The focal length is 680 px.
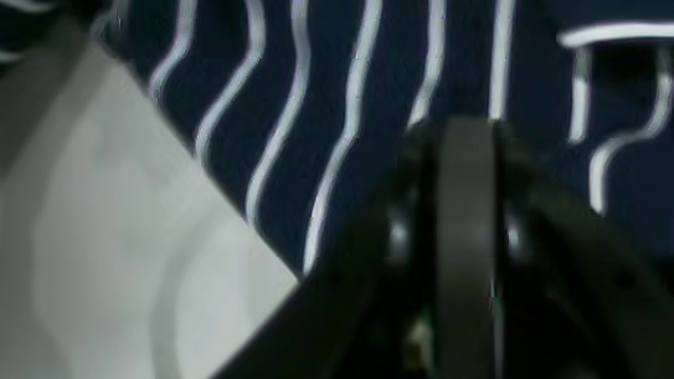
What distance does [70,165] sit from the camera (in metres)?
0.355

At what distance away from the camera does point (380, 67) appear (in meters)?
0.239

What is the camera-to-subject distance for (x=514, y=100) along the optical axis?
0.676 ft

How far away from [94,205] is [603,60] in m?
0.244

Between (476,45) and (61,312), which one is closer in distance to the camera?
(476,45)

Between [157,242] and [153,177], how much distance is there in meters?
0.028

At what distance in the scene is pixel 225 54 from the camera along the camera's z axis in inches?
11.42

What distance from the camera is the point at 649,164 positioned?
17.4 centimetres

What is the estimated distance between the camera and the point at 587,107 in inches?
7.59

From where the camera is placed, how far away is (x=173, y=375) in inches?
12.06

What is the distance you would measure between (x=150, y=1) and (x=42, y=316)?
165mm

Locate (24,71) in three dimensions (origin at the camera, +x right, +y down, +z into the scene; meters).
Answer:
(-0.150, -0.057, 0.379)

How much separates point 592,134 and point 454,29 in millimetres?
58

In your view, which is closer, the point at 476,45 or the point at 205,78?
the point at 476,45

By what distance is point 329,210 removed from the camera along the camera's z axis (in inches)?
9.85

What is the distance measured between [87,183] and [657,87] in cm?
26.2

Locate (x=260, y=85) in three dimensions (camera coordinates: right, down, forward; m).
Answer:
(-0.027, -0.040, 0.277)

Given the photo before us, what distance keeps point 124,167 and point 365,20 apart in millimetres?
142

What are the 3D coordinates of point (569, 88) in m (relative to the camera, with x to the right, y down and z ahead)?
(0.069, -0.030, 0.196)

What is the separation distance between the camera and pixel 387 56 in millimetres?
237
